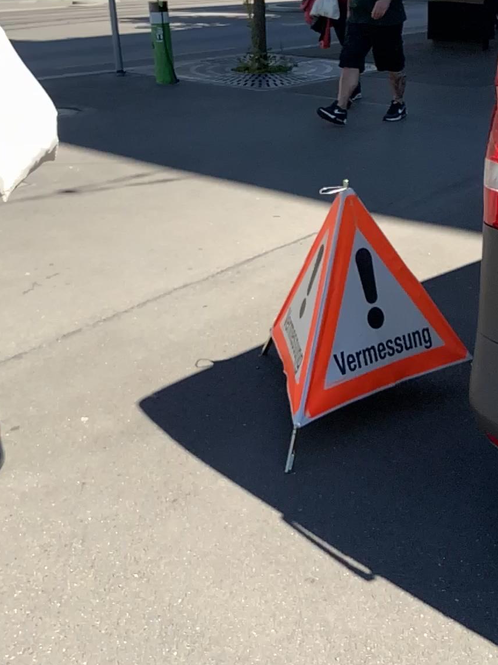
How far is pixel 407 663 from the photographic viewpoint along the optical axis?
1.86 meters

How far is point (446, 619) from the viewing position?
1976mm

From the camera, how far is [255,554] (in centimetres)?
223

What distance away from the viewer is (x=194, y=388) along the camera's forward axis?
3056 millimetres

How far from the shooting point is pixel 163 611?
2.05 meters

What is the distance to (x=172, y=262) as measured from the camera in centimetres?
401

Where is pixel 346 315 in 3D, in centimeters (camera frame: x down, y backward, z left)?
(-5, -279, -29)

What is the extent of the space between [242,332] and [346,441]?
2.75 feet

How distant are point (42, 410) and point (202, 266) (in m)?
1.19

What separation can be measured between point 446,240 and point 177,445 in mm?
2099

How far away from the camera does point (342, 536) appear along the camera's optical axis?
2273 millimetres

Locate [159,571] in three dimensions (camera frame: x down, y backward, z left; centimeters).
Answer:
(55, -219, 21)

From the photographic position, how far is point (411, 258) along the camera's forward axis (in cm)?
414

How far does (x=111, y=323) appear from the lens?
139 inches

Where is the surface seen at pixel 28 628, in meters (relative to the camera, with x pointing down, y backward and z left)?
(0.63, -2.03, 0.47)
